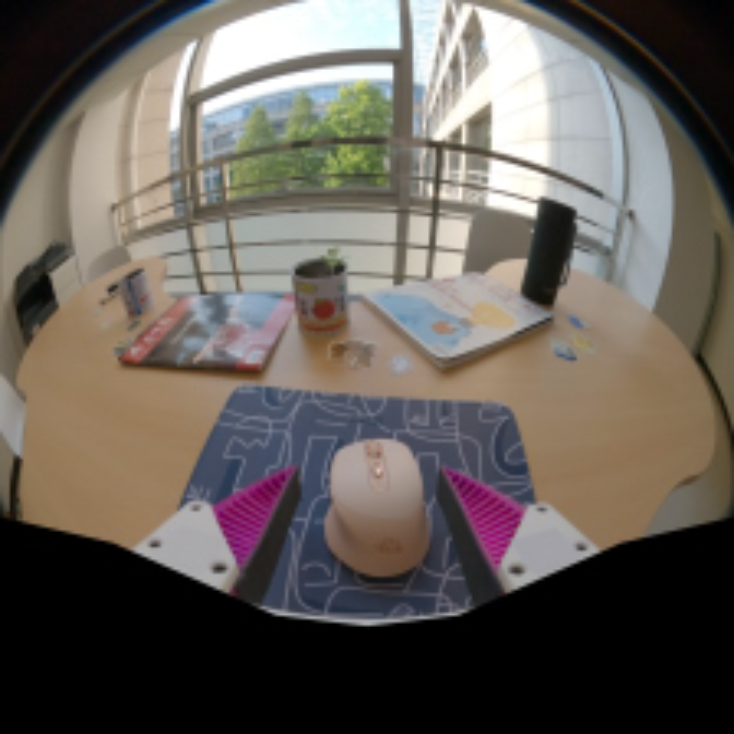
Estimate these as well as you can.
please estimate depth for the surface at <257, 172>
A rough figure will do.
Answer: 141 cm
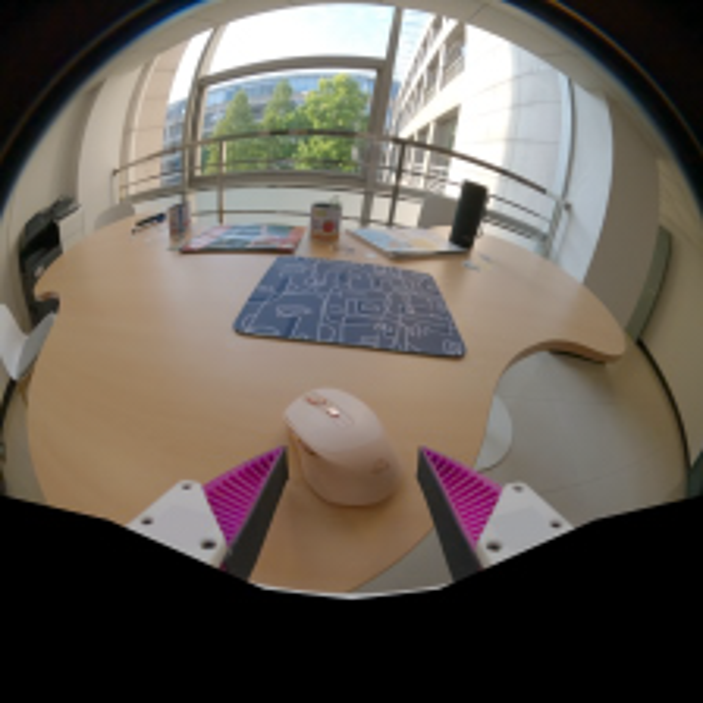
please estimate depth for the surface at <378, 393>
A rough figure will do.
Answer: 27 cm
